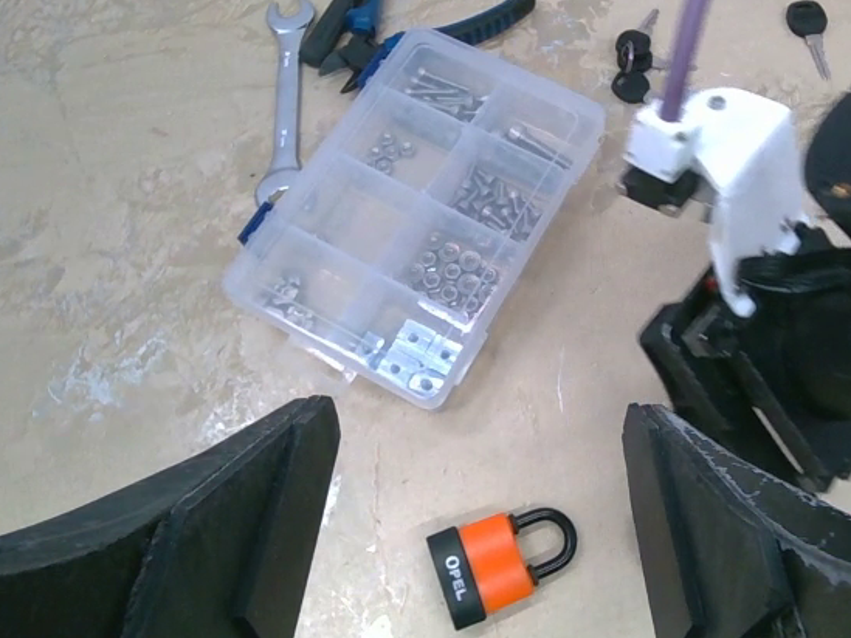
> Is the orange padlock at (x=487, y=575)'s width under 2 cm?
No
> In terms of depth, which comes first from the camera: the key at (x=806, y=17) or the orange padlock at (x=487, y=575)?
orange padlock
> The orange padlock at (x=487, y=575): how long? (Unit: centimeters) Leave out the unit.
7.1
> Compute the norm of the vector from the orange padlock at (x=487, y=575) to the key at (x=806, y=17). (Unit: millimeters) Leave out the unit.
417
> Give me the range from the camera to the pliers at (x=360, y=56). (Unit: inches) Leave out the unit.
17.0
